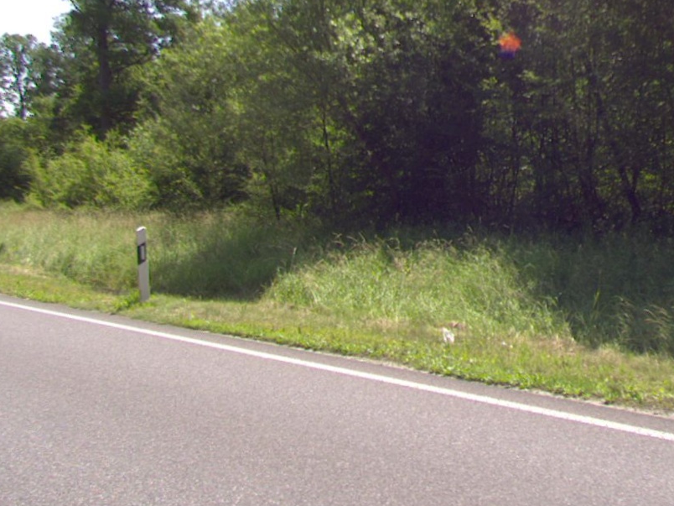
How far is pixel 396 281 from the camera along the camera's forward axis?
12.9 metres

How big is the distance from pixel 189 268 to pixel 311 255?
8.89 feet

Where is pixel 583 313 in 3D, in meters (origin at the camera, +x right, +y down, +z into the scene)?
(2.80, 0.68, 9.27)

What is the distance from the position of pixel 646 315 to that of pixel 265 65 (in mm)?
12250

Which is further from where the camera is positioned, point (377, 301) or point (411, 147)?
point (411, 147)

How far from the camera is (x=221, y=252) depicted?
689 inches

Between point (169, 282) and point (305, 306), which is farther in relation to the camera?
point (169, 282)

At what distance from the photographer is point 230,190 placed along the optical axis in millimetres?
27228

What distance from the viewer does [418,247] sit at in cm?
1506

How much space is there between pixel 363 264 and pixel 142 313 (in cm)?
343

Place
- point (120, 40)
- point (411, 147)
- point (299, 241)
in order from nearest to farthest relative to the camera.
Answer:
point (299, 241) < point (411, 147) < point (120, 40)

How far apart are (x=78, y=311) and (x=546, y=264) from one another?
629 centimetres

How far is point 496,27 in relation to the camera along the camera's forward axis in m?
14.1

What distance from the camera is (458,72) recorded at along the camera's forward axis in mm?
15741

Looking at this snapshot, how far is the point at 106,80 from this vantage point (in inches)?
2387

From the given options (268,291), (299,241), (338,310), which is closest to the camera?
(338,310)

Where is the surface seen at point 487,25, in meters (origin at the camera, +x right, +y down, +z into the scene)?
(2.88, -4.23, 15.60)

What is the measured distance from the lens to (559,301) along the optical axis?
10.6 meters

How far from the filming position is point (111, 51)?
202 feet

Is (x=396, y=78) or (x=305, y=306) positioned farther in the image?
(x=396, y=78)

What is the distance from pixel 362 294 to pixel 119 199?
23.2 m

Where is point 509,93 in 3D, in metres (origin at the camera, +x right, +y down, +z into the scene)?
(3.22, -2.89, 15.22)

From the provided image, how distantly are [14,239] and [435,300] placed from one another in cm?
2018
